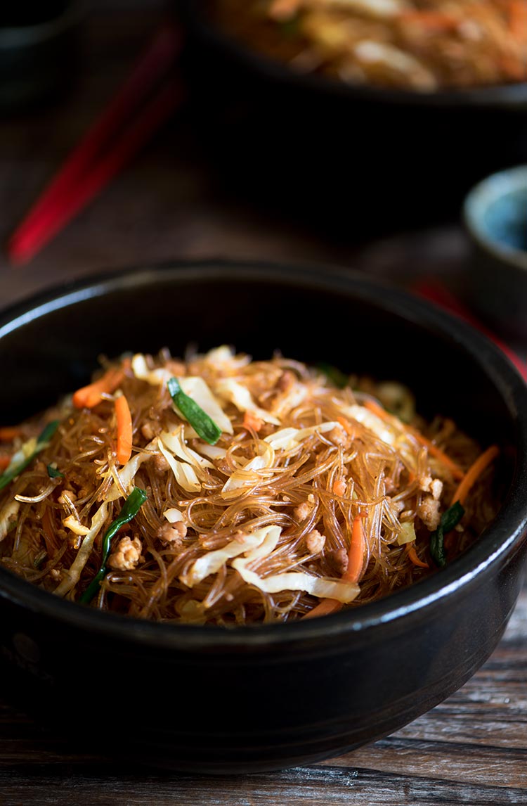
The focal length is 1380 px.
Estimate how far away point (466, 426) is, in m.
0.50
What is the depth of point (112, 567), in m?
0.41
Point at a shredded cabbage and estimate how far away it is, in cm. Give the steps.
Location: (291, 576)
Opposite edges: (234, 560), (355, 597)
Size in pixels = √((355 - 234)² + (597 - 560)²) = 127 px
Physical size ≈ 3.7 cm
Depth = focal length × physical size / size in pixels = 1380 × 3.7 / 127 = 40.2 cm
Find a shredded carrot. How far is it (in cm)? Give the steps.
Location: (349, 572)
Opposite edges: (324, 615), (363, 515)
Size in pixels = √((363 - 324)² + (615 - 515)²) = 107 px
Physical size ≈ 3.2 cm
Depth = focal length × physical size / size in pixels = 1380 × 3.2 / 107 = 41.3 cm
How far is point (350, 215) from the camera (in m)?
0.74
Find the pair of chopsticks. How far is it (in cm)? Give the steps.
Location: (105, 144)
Opposite edges: (14, 262), (181, 41)
Size in pixels = √((181 - 14)² + (262 - 41)²) = 277 px
Physical size ≈ 15.9 cm
Depth = focal length × physical size / size in pixels = 1380 × 15.9 / 277 = 79.2 cm
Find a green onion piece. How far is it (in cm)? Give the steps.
Location: (109, 534)
Opposite edges: (83, 602), (139, 487)
Size in pixels = √((139 - 83)² + (602 - 487)²) = 128 px
Physical size ≈ 3.9 cm
Depth = focal length × physical size / size in pixels = 1380 × 3.9 / 128 = 42.0 cm
